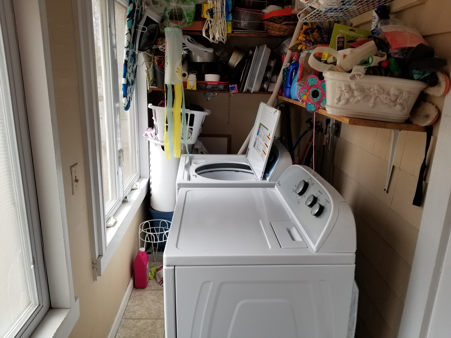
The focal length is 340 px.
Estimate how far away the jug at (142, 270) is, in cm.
249.5
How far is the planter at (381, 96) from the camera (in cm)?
118.4
